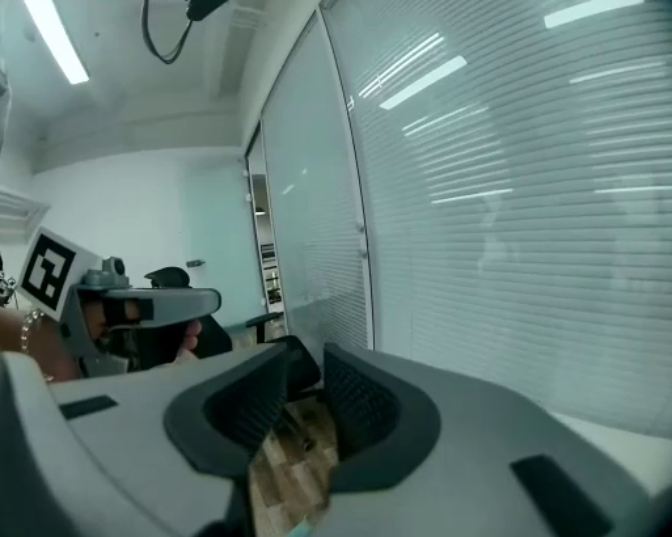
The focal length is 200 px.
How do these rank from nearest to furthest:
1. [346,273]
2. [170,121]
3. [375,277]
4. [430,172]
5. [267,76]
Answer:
[430,172]
[375,277]
[346,273]
[267,76]
[170,121]

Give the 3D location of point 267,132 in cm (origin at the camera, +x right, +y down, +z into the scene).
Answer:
(-53.8, -111.4, 133.7)

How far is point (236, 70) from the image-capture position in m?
1.612

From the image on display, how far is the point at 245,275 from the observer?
2.311m

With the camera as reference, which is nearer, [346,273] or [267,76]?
[346,273]

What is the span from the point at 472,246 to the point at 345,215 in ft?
1.624

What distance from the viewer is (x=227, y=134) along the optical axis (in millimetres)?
2005

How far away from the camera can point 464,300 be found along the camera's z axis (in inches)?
19.38

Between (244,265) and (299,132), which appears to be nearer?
(299,132)

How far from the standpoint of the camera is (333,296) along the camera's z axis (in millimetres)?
1014

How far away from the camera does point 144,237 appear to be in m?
1.622

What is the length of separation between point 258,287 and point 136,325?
2481 millimetres

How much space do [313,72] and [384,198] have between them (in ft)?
2.600

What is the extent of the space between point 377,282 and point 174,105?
3230 mm

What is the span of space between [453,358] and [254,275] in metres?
2.307

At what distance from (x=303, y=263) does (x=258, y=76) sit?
1838 millimetres

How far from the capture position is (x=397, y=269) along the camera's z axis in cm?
66.2

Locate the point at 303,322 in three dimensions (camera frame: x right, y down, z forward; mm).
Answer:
(-235, 403, 1426)

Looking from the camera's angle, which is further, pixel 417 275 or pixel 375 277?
pixel 375 277

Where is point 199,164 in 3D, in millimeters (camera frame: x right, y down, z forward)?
(-1650, -1265, 1869)

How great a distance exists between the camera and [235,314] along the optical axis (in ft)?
7.462

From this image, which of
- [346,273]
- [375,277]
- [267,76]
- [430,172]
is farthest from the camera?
[267,76]

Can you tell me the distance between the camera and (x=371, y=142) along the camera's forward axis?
606 millimetres
